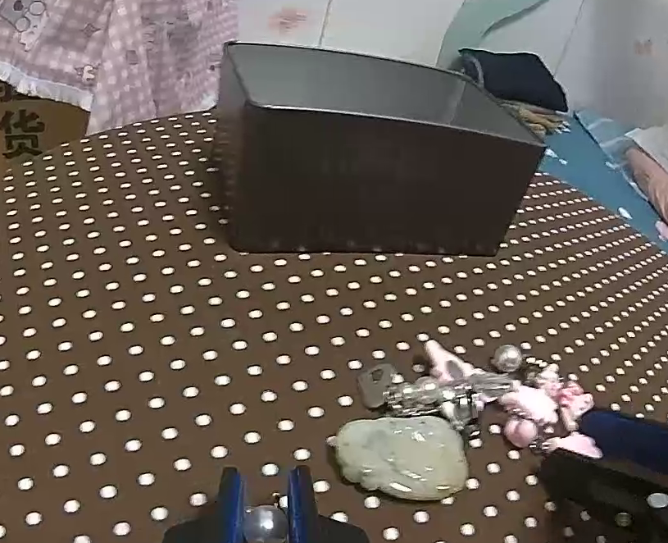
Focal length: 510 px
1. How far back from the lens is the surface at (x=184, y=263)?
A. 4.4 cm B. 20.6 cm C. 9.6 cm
B
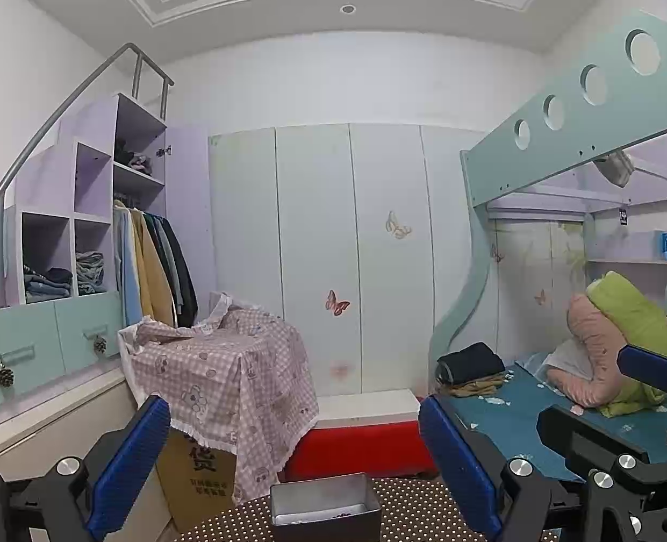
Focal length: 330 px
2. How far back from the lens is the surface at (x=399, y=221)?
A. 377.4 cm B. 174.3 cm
B
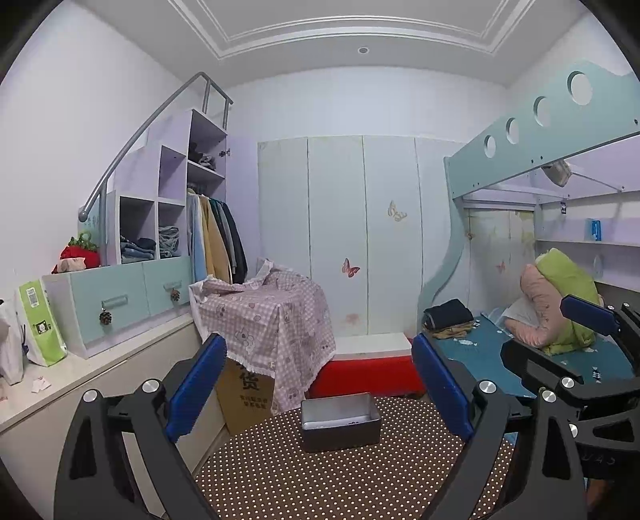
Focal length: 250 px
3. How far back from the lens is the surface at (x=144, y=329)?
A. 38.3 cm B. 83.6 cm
B
